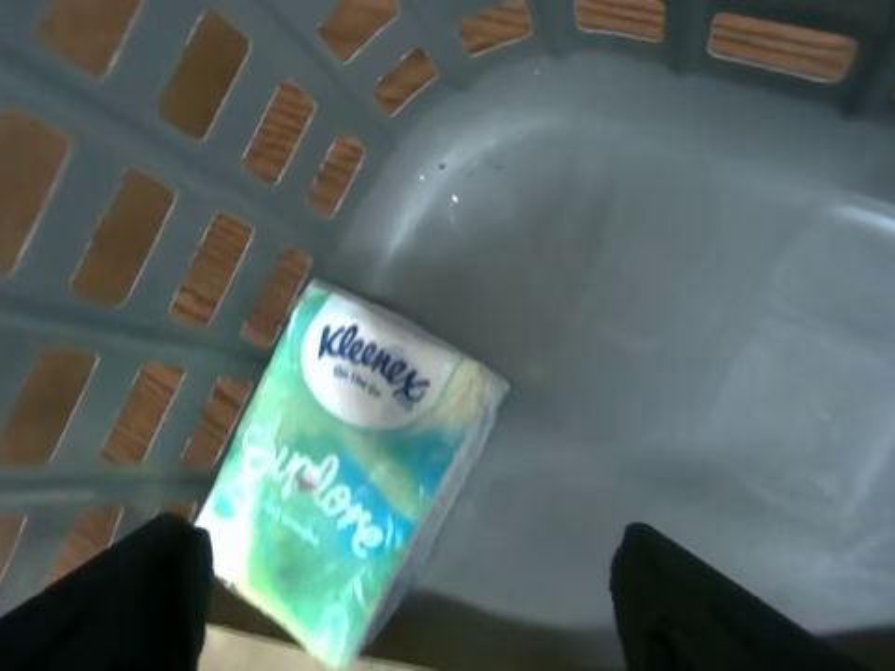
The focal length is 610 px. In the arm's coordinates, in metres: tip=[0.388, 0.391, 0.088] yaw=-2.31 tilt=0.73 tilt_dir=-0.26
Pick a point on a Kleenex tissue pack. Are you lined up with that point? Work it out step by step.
Kleenex tissue pack: pixel (357, 465)
Going straight down, the gripper lands at: (493, 514)
Gap right in the image ≈ -0.024 m
Gap up in the image ≈ 0.012 m
Image right, in the arm's axes = (cos(yaw), sin(yaw)) = (cos(-2.31), sin(-2.31)) = (-0.674, -0.739)
Image up, in the arm's axes = (-sin(yaw), cos(yaw)) = (0.739, -0.674)
Move = gap right · image right + gap up · image up = -0.024 · (-0.674, -0.739) + 0.012 · (0.739, -0.674) = (0.025, 0.010) m
Target = tip + move = (0.388, 0.391) + (0.025, 0.010) = (0.413, 0.401) m
Length of the move = √(0.025² + 0.010²) = 0.027 m
Lined up (within 0.02 m)? 0.027 ≥ 0.02, so no
